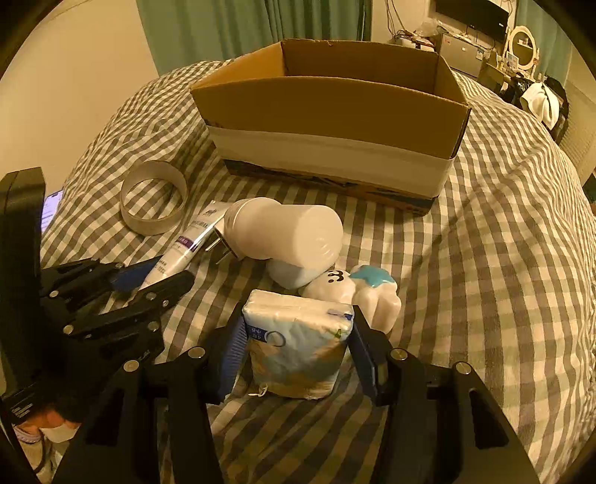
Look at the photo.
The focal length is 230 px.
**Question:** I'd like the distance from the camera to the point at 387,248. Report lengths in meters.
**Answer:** 0.181 m

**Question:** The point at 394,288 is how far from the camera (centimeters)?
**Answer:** 12.9 cm

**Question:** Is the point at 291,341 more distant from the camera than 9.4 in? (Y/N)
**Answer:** N

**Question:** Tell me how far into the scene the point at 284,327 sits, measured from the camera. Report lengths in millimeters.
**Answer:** 99 mm

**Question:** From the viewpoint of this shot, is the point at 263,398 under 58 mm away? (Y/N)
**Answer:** N

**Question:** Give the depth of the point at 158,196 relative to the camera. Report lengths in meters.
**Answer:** 0.227 m

